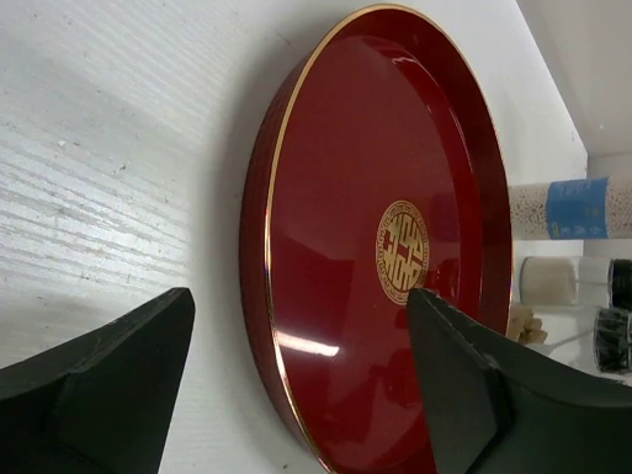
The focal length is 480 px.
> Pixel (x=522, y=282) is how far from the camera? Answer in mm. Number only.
518
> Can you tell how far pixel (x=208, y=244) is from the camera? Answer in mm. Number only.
205
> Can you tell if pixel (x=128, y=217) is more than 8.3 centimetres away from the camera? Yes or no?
yes
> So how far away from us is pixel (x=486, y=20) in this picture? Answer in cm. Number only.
46.7
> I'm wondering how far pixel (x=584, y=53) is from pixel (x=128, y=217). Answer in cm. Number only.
68.9
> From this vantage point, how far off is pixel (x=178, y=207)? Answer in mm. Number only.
194
